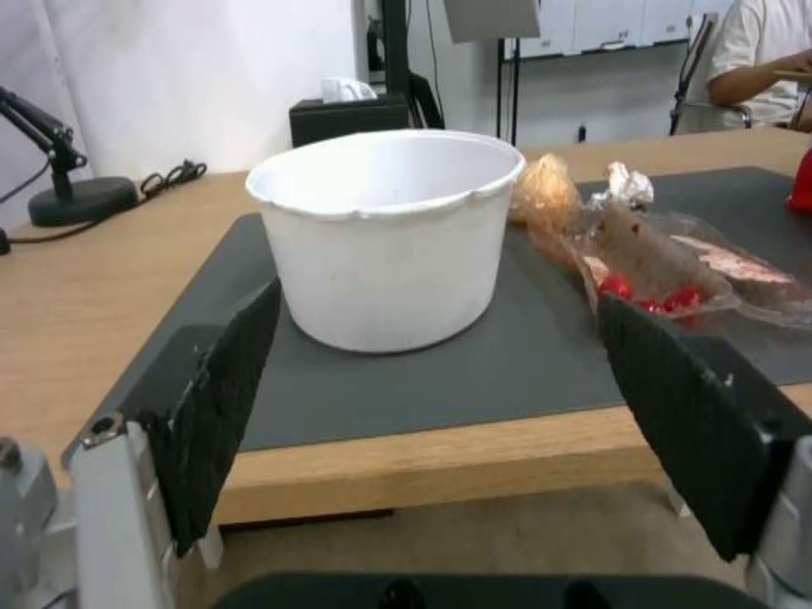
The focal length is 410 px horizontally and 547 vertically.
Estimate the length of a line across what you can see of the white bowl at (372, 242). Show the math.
Physical span ≈ 17.5 cm
Opposite edges: (274, 257), (504, 224)
Span in the image = √((504 − 274)² + (257 − 224)²) = 232 px
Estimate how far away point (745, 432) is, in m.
0.075
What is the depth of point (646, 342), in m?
0.103
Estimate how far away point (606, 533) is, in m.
1.100
